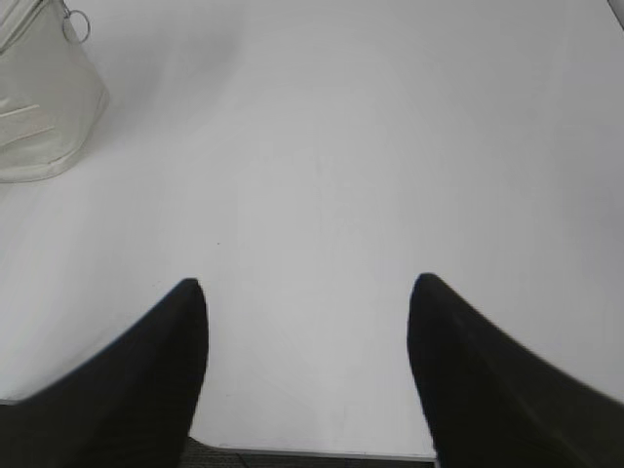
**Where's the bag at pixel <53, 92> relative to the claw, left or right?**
Left for the bag at pixel <53, 92>.

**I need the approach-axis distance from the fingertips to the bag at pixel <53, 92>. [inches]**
Approximately 12.0 inches.

